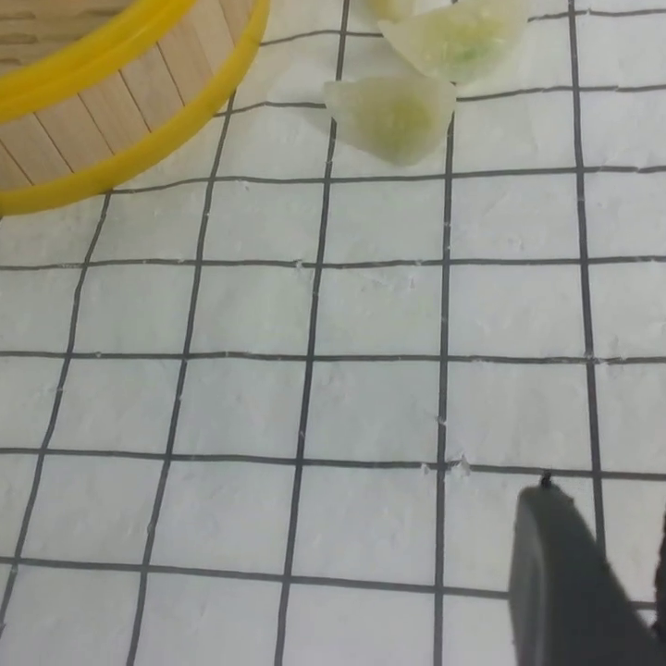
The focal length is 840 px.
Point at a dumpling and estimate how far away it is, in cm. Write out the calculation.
Position in the image: (391, 112)
Edges: (337, 121), (450, 121)
Apparent span = 450 − 337 = 113 px
Actual span ≈ 4.6 cm
Depth = focal length × actual span / apparent span = 840 × 4.6 / 113 = 34.2 cm
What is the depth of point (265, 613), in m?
0.265
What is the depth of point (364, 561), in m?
0.266
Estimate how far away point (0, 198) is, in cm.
35.7
